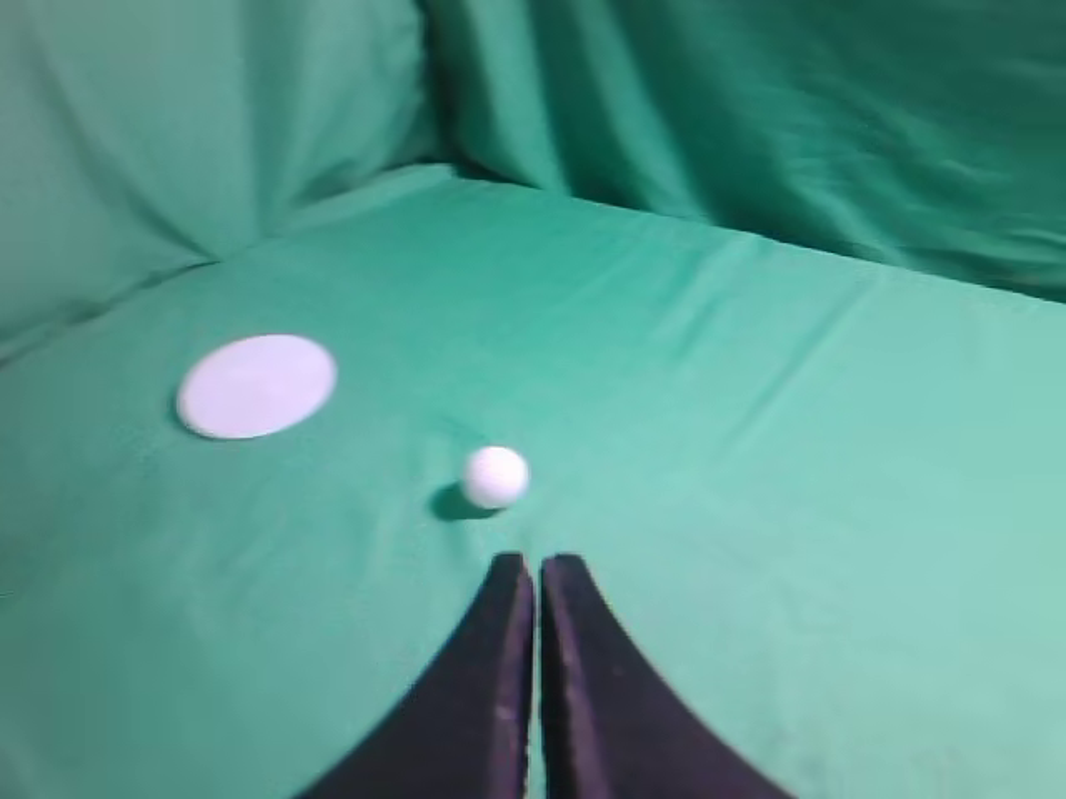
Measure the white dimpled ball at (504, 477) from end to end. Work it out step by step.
True size ≈ 4.3 cm
Edge pixels: (463, 477), (528, 477)
Size in the image = 528 − 463 = 65 px
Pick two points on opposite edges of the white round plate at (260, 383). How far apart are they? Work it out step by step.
True size ≈ 12.8 cm
Edge pixels: (176, 402), (334, 371)
Size in the image = √((334 − 176)² + (402 − 371)²) = 161 px
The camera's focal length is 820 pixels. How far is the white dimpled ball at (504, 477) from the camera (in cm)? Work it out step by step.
Depth = focal length × true size ÷ size in the image = 820 × 4.3 ÷ 65 = 54.2 cm
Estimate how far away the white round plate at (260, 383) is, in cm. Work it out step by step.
Depth = focal length × true size ÷ size in the image = 820 × 12.8 ÷ 161 = 65.2 cm
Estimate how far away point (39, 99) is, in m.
0.684
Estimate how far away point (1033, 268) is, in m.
0.664
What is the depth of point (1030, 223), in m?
0.651
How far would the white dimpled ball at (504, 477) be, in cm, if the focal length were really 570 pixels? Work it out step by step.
Depth = focal length × true size ÷ size in the image = 570 × 4.3 ÷ 65 = 37.7 cm
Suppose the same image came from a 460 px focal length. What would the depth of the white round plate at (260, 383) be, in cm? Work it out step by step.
Depth = focal length × true size ÷ size in the image = 460 × 12.8 ÷ 161 = 36.6 cm
